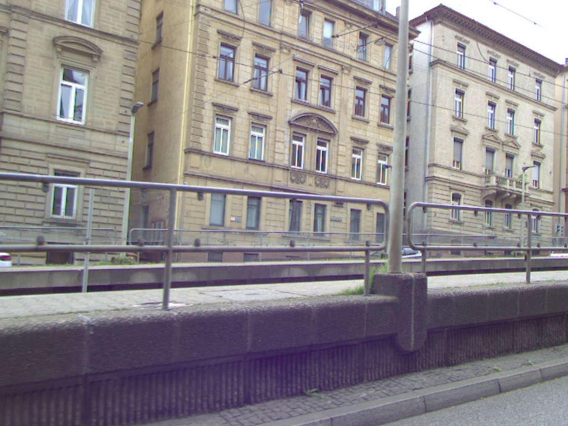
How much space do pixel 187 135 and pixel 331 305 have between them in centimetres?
2061

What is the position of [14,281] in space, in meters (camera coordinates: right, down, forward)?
(-5.39, 1.33, 10.08)

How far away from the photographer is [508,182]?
36780 millimetres

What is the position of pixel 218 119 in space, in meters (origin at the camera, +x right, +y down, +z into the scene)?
(-3.27, -4.43, 25.34)

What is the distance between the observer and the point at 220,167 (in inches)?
975

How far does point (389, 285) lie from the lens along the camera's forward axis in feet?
15.9

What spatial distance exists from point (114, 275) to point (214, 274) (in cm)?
243

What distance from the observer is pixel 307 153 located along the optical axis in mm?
27778

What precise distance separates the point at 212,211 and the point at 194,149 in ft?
9.86

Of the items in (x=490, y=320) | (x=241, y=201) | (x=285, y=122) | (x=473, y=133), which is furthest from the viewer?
(x=473, y=133)

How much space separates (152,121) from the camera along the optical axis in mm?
28167

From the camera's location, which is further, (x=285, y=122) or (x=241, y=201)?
(x=285, y=122)

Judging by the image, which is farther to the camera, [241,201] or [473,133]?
[473,133]

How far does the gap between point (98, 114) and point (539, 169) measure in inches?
1347

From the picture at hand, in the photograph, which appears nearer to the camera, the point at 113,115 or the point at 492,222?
the point at 113,115

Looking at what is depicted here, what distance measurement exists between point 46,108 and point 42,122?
1.87 ft

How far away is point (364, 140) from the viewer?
99.1 ft

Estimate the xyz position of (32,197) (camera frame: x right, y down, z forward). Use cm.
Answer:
(-994, -58, 2008)

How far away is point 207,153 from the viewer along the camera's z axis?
961 inches

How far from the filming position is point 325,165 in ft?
93.7

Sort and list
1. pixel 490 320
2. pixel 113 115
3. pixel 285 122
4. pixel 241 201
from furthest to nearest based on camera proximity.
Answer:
pixel 285 122, pixel 241 201, pixel 113 115, pixel 490 320

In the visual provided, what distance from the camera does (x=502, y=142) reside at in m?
37.9

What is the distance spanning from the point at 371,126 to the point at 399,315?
26.9m
